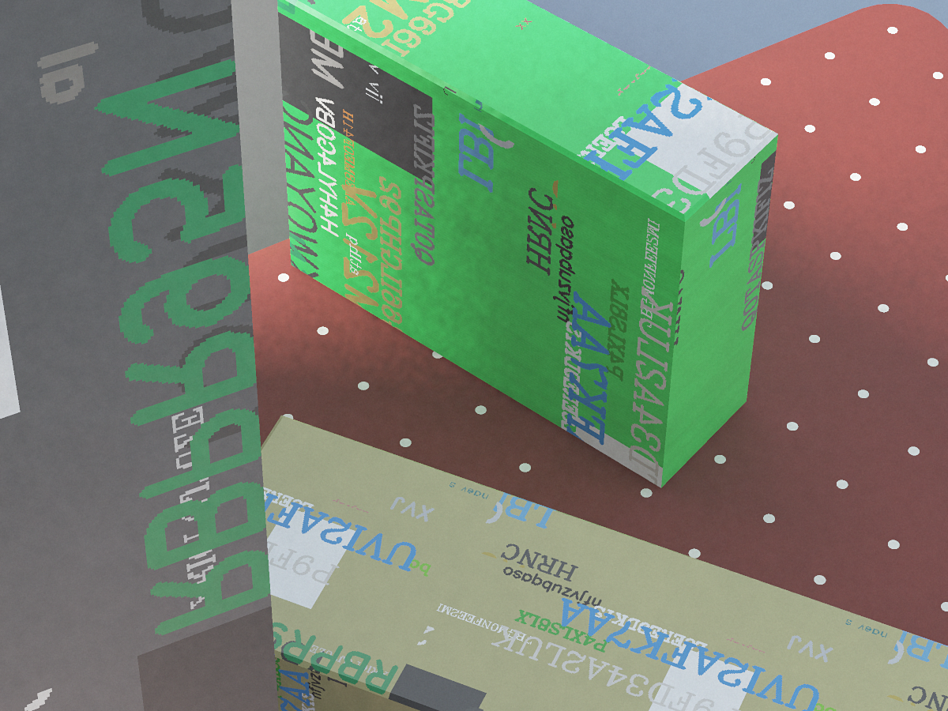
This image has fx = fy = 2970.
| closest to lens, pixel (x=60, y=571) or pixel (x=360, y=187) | pixel (x=60, y=571) |
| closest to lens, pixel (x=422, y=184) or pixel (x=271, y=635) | pixel (x=271, y=635) |
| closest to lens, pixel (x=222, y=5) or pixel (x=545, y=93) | pixel (x=222, y=5) |
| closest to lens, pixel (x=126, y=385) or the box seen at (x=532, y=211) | pixel (x=126, y=385) |
